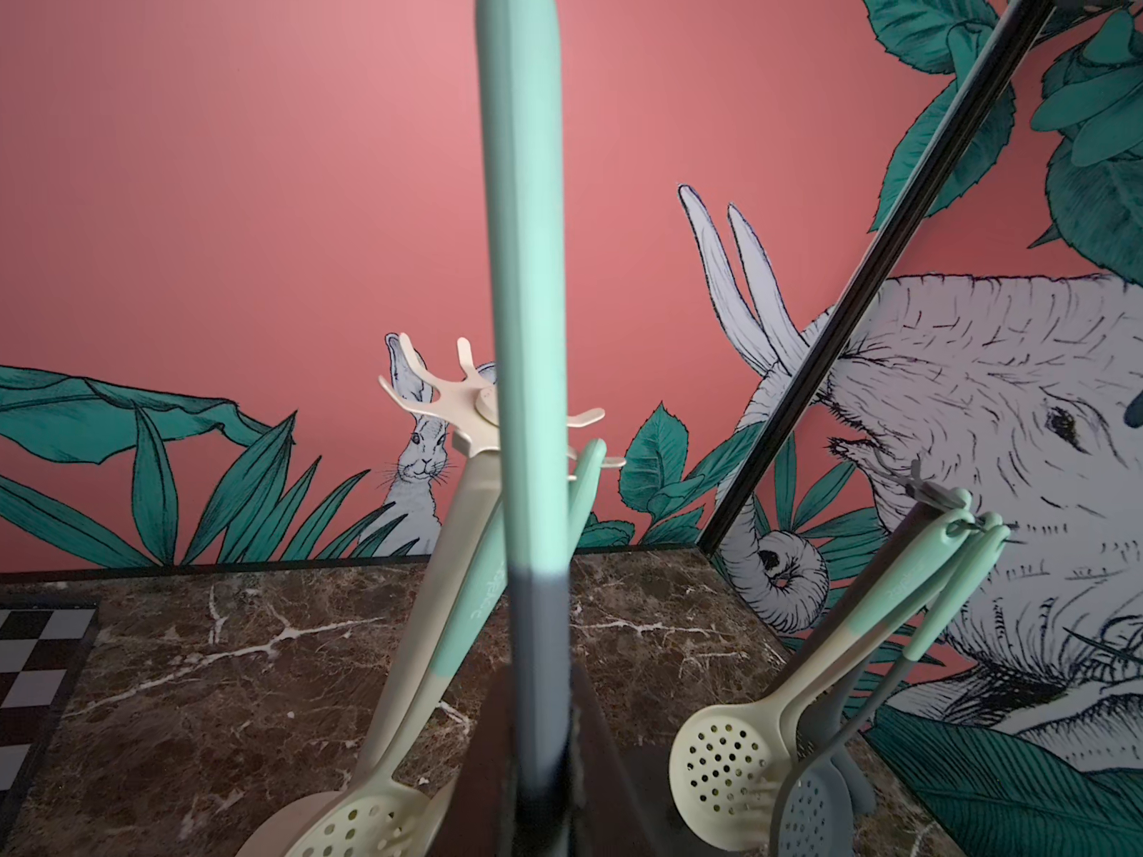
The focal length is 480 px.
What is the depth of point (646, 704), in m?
0.61
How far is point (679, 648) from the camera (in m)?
0.72
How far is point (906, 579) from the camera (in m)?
0.33
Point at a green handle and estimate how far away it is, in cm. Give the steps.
Pixel: (981, 551)
Edges: (902, 656), (1001, 525)
Span in the image = √((1001 − 902)² + (656 − 525)²) = 164 px
True span ≈ 10.6 cm
Depth = focal length × true span / span in the image = 480 × 10.6 / 164 = 31.0 cm
